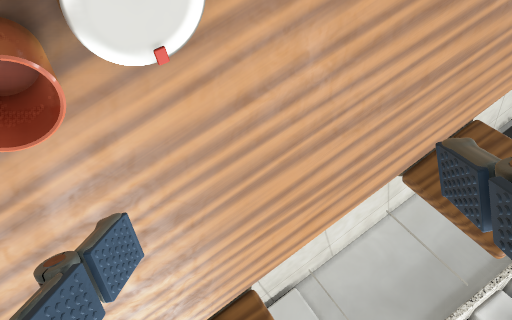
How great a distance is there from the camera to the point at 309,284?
300.9 centimetres

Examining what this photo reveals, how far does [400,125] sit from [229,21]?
49.0 cm

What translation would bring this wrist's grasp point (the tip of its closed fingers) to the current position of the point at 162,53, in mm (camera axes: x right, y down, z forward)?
(-98, -120, 185)

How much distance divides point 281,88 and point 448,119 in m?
0.54

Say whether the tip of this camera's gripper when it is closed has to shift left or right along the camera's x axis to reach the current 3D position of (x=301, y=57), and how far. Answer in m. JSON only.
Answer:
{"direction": "right", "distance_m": 0.052}

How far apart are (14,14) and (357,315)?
293.3 centimetres

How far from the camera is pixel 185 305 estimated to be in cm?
75.6

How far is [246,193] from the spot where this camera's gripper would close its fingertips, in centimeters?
47.1

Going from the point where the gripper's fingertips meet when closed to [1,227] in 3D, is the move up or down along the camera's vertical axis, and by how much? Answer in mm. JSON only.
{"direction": "down", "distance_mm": 58}

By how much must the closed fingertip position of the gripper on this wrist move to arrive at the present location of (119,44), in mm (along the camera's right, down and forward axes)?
(-131, -121, 164)

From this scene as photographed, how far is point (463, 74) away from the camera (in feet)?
2.59

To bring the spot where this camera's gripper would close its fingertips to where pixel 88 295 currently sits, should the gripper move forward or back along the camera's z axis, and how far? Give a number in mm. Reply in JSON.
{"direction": "back", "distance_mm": 33}

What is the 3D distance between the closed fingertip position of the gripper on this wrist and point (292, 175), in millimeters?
513

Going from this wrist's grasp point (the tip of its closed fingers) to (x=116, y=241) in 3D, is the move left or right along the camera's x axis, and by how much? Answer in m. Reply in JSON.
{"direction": "left", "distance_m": 0.070}

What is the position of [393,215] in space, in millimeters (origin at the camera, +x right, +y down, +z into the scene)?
(1151, 465, 3151)

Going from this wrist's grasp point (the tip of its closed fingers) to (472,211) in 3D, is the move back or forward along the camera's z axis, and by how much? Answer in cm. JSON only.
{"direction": "back", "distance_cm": 3.5}

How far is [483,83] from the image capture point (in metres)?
0.86

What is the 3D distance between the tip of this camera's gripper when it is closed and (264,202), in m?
0.52

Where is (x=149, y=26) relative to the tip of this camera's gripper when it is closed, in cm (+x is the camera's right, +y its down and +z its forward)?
(-10.5, -13.9, 16.8)

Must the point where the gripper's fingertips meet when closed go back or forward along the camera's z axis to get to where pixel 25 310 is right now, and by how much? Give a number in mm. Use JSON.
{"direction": "back", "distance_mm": 52}
